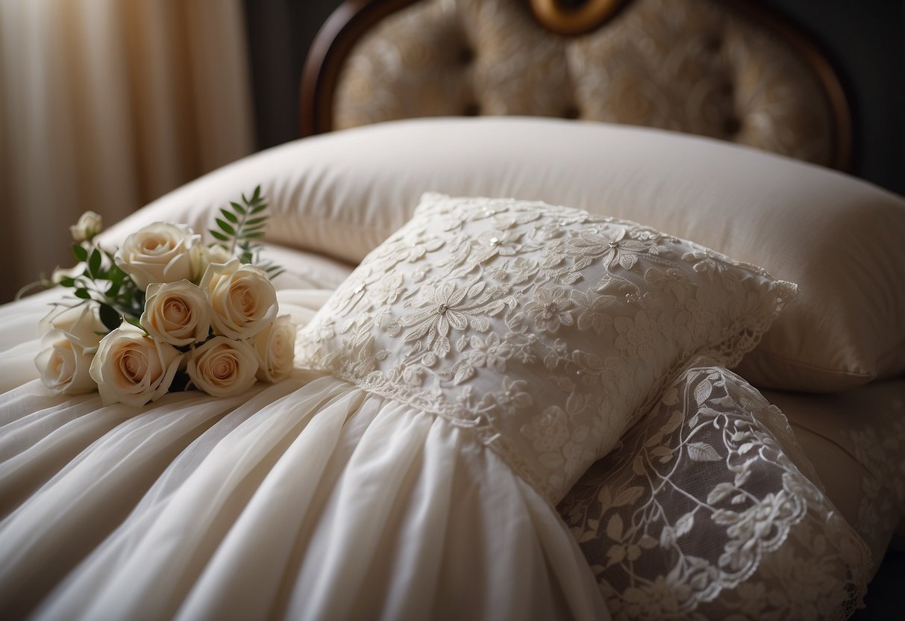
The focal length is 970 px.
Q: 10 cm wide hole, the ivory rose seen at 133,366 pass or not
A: Yes
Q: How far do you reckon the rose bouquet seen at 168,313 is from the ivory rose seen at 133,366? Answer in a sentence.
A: distance from the rose bouquet seen at 168,313 to the ivory rose seen at 133,366 is roughly 4.7 cm
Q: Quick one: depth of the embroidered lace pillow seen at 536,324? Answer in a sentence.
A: The embroidered lace pillow seen at 536,324 has a depth from the camera of 70.0 cm.
